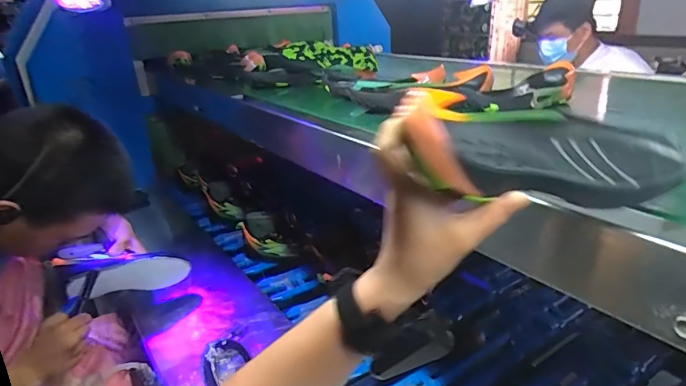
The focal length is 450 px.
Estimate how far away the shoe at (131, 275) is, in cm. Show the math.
Edges: (66, 282), (191, 267)
True size across the line of sight ≈ 23.9 cm
Size in pixels = √((191 − 66)² + (282 − 267)²) = 126 px
Depth = focal length × true size ÷ size in pixels = 450 × 23.9 ÷ 126 = 85.4 cm
